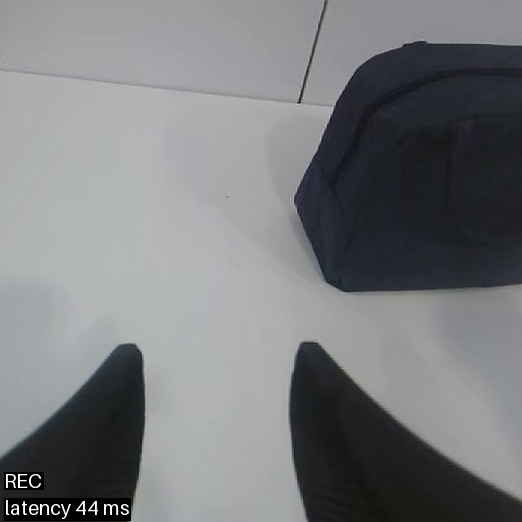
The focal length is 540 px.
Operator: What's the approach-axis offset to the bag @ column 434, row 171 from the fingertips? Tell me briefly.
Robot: Still 26cm.
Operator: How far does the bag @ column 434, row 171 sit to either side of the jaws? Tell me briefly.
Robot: 15cm to the right, roughly.
